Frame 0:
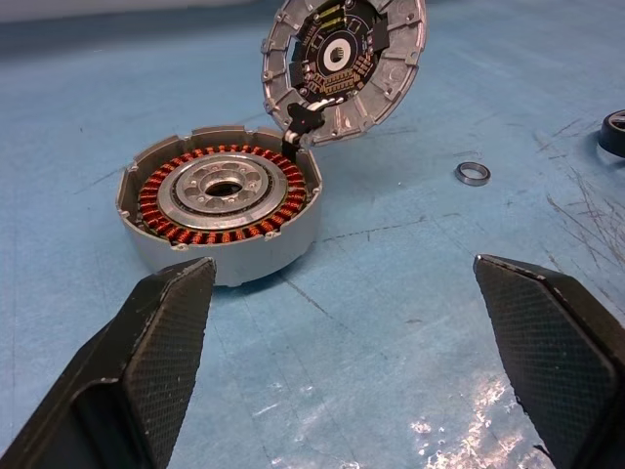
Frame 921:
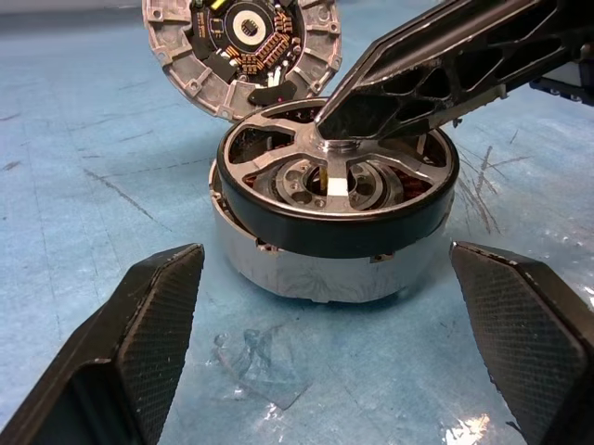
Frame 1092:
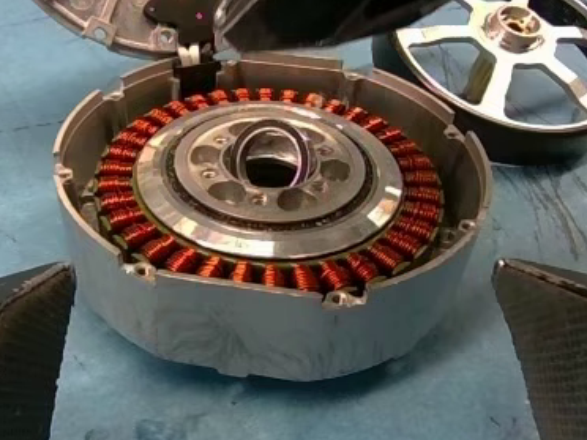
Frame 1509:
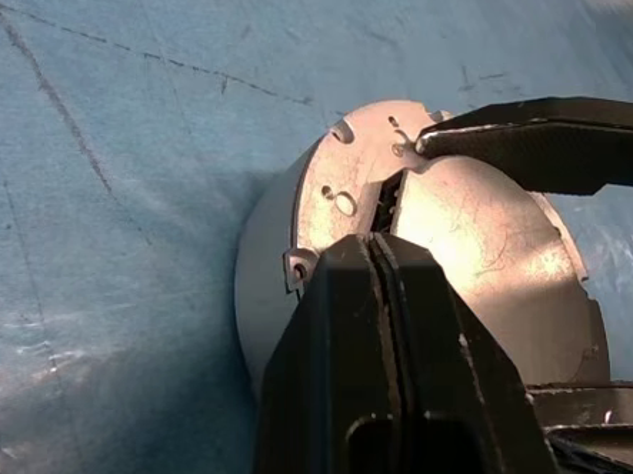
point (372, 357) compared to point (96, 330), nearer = point (372, 357)
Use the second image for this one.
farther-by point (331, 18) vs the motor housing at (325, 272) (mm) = 60
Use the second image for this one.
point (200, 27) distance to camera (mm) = 167
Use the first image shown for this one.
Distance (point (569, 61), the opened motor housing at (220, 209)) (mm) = 400
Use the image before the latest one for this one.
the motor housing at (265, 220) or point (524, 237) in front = motor housing at (265, 220)
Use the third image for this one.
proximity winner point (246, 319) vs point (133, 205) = point (246, 319)
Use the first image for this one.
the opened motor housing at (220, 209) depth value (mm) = 171
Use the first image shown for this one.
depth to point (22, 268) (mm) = 184
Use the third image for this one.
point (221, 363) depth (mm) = 123
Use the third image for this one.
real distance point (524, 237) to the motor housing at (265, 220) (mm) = 86
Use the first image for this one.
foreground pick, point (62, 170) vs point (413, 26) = point (413, 26)
